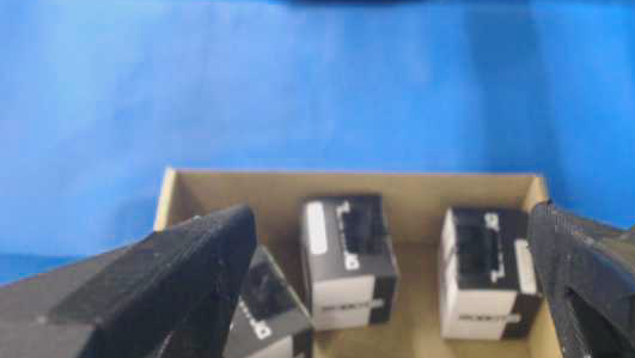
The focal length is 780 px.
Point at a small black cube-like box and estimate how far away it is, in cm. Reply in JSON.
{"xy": [490, 301], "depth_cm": 43.3}
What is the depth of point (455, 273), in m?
0.434
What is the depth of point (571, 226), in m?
0.131
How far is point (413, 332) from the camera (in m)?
0.466
